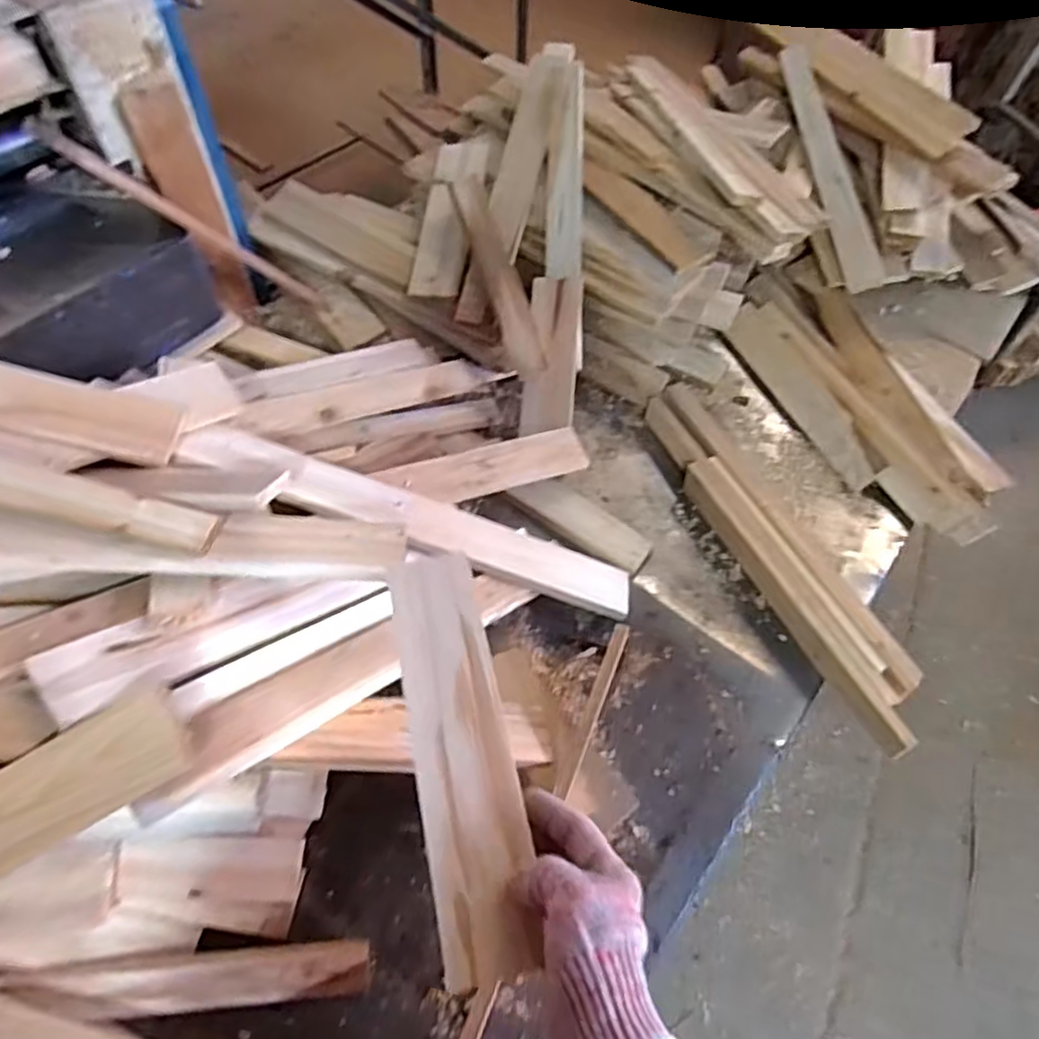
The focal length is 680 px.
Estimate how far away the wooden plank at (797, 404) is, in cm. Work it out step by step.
Edges: (741, 308), (864, 488)
Physical size ≈ 32.9 cm
Size in pixels = √((864 - 741)² + (488 - 308)²) = 218 px
Distance from the camera = focal length · physical size / size in pixels = 680 · 32.9 / 218 = 102.6 cm
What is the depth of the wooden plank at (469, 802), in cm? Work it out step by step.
Edges: (436, 555), (500, 983)
Physical size ≈ 31.2 cm
Size in pixels = √((500 - 436)² + (983 - 555)²) = 433 px
Distance from the camera = focal length · physical size / size in pixels = 680 · 31.2 / 433 = 49.0 cm
